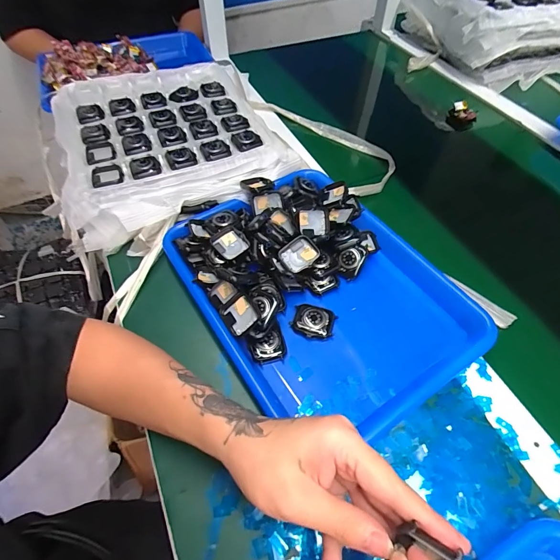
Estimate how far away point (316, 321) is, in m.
0.382
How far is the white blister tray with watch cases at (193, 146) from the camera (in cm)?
55.3
